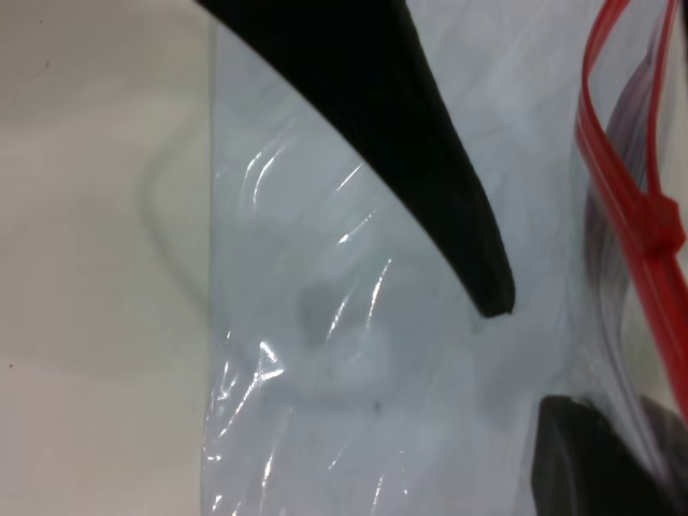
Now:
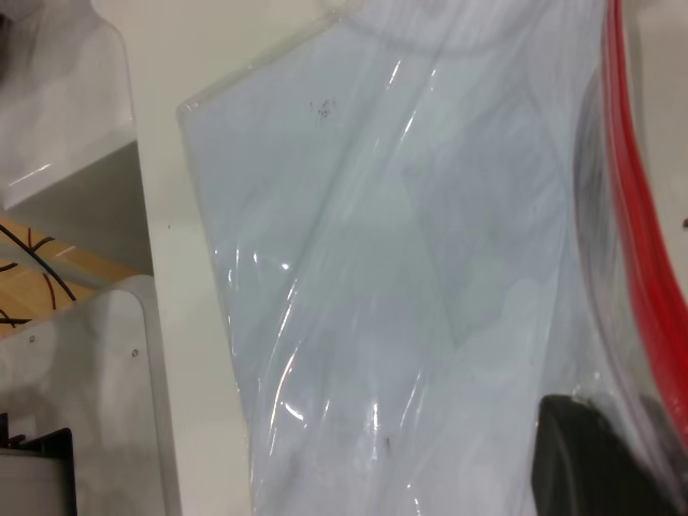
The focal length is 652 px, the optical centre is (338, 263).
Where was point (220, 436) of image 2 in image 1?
out of view
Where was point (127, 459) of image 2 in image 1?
out of view
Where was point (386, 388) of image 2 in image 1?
out of view
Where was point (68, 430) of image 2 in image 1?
out of view
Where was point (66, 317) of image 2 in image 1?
out of view
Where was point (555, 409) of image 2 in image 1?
on the gripper
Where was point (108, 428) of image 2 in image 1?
out of view
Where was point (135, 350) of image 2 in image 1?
out of view
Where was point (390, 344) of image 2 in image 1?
out of view
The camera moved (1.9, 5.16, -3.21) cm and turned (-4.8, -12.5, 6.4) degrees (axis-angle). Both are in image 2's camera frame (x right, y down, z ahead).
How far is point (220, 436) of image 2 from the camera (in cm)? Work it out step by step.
In image 1: out of view, so can't triangulate
Estimated depth ≈ 30.7 cm
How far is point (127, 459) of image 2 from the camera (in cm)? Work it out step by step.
In image 1: out of view, so can't triangulate
Estimated depth ≈ 67.3 cm
